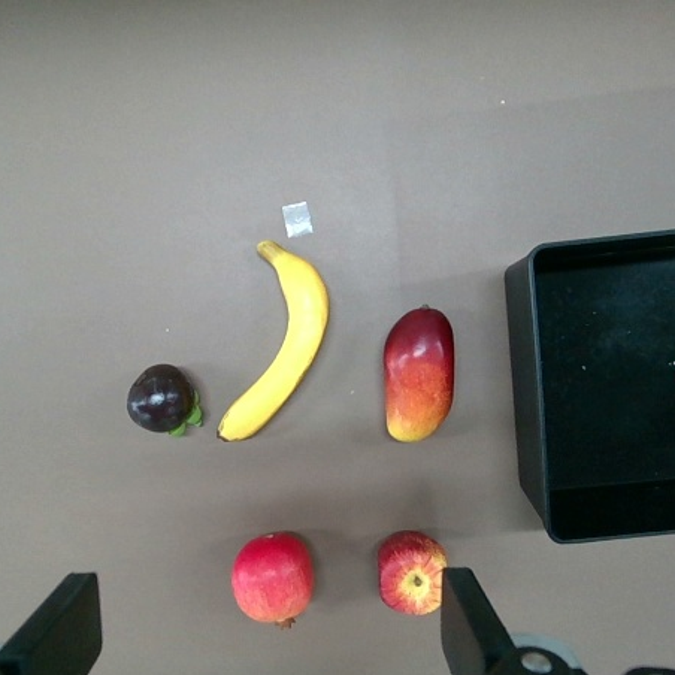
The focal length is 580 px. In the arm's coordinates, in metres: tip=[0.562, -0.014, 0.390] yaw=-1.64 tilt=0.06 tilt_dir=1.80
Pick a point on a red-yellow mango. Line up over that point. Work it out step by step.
Red-yellow mango: at (420, 374)
Where the gripper would land: (322, 386)
Offset right in the image ≈ 0.086 m
Offset up in the image ≈ 0.017 m
Image right, in the arm's axes = (cos(yaw), sin(yaw)) = (cos(-1.64), sin(-1.64)) = (-0.069, -0.998)
Image up, in the arm's axes = (-sin(yaw), cos(yaw)) = (0.998, -0.069)
Move = offset right × image right + offset up × image up = 0.086 × (-0.069, -0.998) + 0.017 × (0.998, -0.069) = (0.011, -0.087) m
New position = tip + move = (0.562, -0.014) + (0.011, -0.087) = (0.573, -0.101) m
Length of the move = √(0.011² + (-0.087)²) = 0.088 m
Lined up before moving (within 0.02 m)? 0.088 ≥ 0.02, so no
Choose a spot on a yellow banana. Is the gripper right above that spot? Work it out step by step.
Yellow banana: at (284, 359)
Where the gripper would land: (322, 386)
Offset right in the image ≈ -0.034 m
Offset up in the image ≈ 0.030 m
Image right, in the arm's axes = (cos(yaw), sin(yaw)) = (cos(-1.64), sin(-1.64)) = (-0.069, -0.998)
Image up, in the arm's axes = (-sin(yaw), cos(yaw)) = (0.998, -0.069)
Move = offset right × image right + offset up × image up = -0.034 × (-0.069, -0.998) + 0.030 × (0.998, -0.069) = (0.032, 0.032) m
New position = tip + move = (0.562, -0.014) + (0.032, 0.032) = (0.594, 0.018) m
Length of the move = √(0.032² + 0.032²) = 0.045 m
Lined up (within 0.02 m)? 0.045 ≥ 0.02, so no
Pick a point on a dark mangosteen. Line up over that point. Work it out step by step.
Dark mangosteen: at (163, 399)
Where the gripper would land: (322, 386)
Offset right in the image ≈ -0.139 m
Offset up in the image ≈ -0.002 m
Image right, in the arm's axes = (cos(yaw), sin(yaw)) = (cos(-1.64), sin(-1.64)) = (-0.069, -0.998)
Image up, in the arm's axes = (-sin(yaw), cos(yaw)) = (0.998, -0.069)
Move = offset right × image right + offset up × image up = -0.139 × (-0.069, -0.998) + (-0.002) × (0.998, -0.069) = (0.008, 0.139) m
New position = tip + move = (0.562, -0.014) + (0.008, 0.139) = (0.570, 0.125) m
Length of the move = √(0.008² + 0.139²) = 0.139 m
Lined up before moving (within 0.02 m)? 0.139 ≥ 0.02, so no
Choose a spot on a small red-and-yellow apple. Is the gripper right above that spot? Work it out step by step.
Small red-and-yellow apple: at (409, 572)
Where the gripper would land: (322, 386)
Offset right in the image ≈ 0.076 m
Offset up in the image ≈ -0.160 m
Image right, in the arm's axes = (cos(yaw), sin(yaw)) = (cos(-1.64), sin(-1.64)) = (-0.069, -0.998)
Image up, in the arm's axes = (-sin(yaw), cos(yaw)) = (0.998, -0.069)
Move = offset right × image right + offset up × image up = 0.076 × (-0.069, -0.998) + (-0.160) × (0.998, -0.069) = (-0.165, -0.065) m
New position = tip + move = (0.562, -0.014) + (-0.165, -0.065) = (0.397, -0.079) m
Length of the move = √((-0.165)² + (-0.065)²) = 0.177 m
Lined up (within 0.02 m)? 0.177 ≥ 0.02, so no
